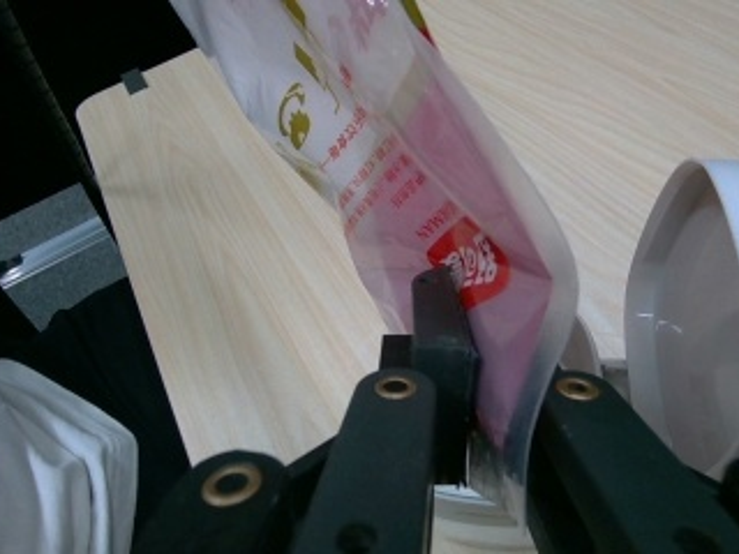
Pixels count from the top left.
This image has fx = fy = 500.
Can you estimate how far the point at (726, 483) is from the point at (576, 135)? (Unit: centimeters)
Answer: ~35.5 centimeters
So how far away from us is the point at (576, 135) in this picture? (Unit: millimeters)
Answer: ~364 millimeters
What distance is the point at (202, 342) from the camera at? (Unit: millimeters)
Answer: ~332 millimeters
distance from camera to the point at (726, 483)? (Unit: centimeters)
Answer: ~5.4 centimeters
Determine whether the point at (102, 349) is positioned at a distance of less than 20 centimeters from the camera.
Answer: no
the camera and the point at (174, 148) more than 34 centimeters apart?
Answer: yes
